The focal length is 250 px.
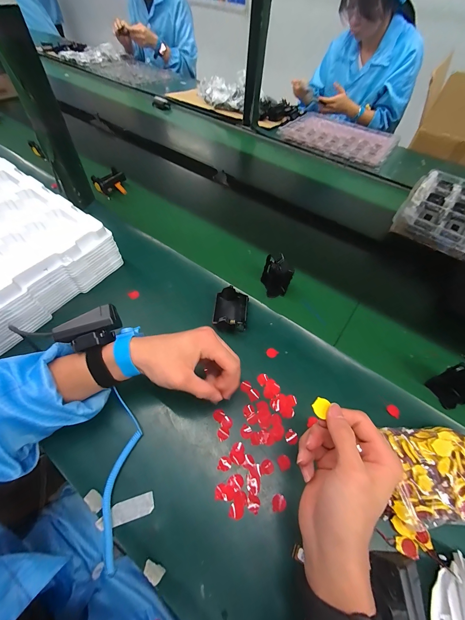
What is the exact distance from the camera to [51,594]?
0.993 feet

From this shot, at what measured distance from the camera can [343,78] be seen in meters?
1.088

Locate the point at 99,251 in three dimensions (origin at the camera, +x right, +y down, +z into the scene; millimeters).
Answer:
(-230, -102, 441)

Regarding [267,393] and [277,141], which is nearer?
[267,393]

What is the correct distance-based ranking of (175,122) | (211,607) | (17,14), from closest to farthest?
(211,607), (17,14), (175,122)

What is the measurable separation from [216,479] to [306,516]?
11.9 cm

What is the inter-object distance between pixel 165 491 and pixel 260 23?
1116 millimetres

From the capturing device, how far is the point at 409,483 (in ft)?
0.980

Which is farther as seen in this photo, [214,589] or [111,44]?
[111,44]

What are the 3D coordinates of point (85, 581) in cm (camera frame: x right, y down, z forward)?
(-20.9, 38.5, 36.1)

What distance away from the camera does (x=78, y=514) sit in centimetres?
43.1

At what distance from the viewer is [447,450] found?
0.311 metres

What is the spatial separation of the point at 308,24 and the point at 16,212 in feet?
6.026

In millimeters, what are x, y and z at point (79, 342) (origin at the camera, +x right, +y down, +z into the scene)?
(-175, 37, 291)

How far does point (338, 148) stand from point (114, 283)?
0.832 m

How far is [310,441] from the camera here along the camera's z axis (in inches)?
10.06

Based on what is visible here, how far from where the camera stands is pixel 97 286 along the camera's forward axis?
0.468 metres

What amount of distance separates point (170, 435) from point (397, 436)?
295mm

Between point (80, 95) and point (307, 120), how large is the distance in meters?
1.125

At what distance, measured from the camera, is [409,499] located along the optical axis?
0.291 metres

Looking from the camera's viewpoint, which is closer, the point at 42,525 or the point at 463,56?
the point at 42,525

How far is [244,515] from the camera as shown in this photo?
0.293 metres

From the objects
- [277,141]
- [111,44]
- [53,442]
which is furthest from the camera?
[111,44]
